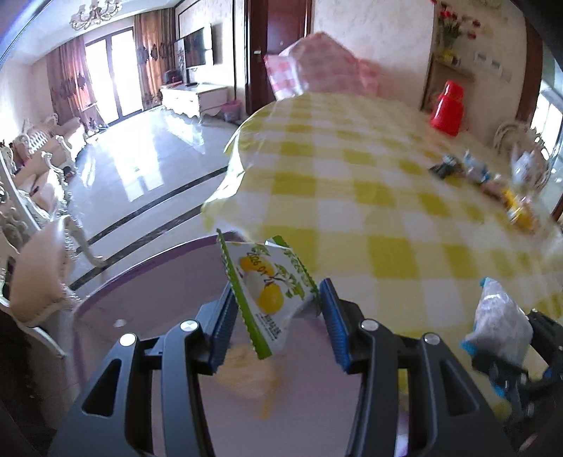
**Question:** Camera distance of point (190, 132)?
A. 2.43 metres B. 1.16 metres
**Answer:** A

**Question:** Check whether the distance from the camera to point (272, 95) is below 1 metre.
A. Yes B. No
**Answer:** B

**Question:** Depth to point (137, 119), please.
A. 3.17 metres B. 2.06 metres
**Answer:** A

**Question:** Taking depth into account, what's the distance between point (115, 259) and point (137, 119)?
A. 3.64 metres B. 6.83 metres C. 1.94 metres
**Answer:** A

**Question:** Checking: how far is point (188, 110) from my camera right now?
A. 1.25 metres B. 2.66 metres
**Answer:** B

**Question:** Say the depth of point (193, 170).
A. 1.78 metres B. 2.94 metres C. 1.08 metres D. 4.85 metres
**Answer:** A

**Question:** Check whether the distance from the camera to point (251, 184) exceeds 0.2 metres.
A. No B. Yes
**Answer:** B

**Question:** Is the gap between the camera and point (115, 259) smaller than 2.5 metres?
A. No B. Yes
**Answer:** B

